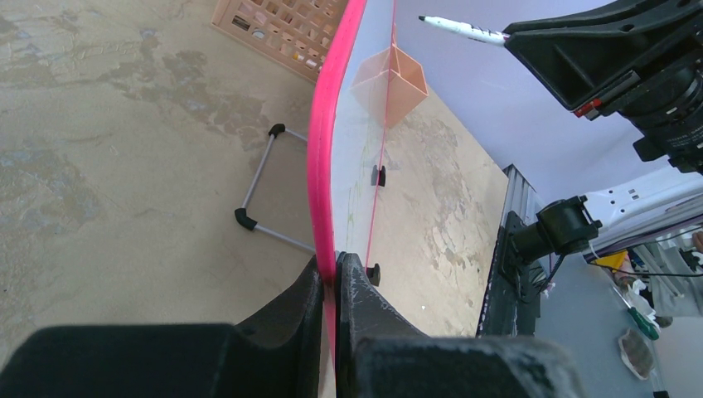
Prompt: Which side of the fingers is the white marker at (x=494, y=37) on, and how far over?
Response: right by 119 millimetres

Prompt: How far does the hand have to reach forward to get level with the white marker at (x=494, y=37)?
Response: 208 millimetres

